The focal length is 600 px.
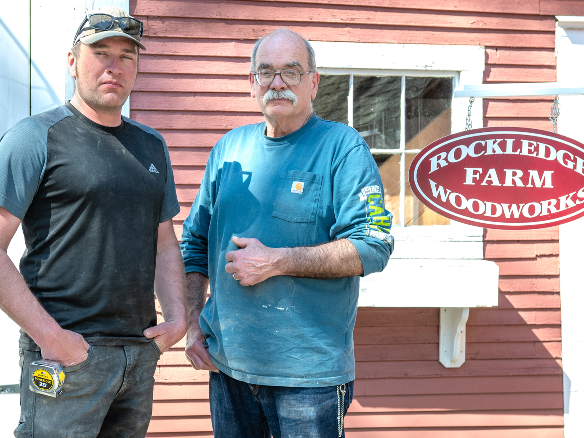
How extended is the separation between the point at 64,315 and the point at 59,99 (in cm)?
181

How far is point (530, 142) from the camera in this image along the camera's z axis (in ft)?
8.85

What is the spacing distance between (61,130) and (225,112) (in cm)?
160

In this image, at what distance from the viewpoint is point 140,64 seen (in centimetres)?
319

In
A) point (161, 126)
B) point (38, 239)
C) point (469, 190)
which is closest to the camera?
point (38, 239)

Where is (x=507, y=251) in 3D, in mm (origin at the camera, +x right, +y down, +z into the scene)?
(1214, 185, 3429)

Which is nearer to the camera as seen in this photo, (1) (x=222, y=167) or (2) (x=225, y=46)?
(1) (x=222, y=167)

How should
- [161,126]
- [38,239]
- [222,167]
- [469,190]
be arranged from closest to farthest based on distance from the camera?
[38,239]
[222,167]
[469,190]
[161,126]

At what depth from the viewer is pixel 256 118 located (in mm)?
3312

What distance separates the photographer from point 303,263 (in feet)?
5.72

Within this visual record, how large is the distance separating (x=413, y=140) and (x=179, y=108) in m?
1.34

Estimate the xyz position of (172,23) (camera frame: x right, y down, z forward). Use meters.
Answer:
(-0.64, -1.04, 3.25)

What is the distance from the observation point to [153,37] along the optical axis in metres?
3.23

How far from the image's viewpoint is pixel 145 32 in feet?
10.4

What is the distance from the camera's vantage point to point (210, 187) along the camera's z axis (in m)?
2.10

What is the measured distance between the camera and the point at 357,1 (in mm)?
3376

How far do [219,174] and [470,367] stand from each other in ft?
6.84

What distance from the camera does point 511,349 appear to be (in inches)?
136

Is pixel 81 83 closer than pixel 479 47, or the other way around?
pixel 81 83

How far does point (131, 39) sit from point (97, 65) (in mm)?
131

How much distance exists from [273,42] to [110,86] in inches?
20.8

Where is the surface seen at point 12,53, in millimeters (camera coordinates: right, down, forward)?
(-1459, -864, 3145)
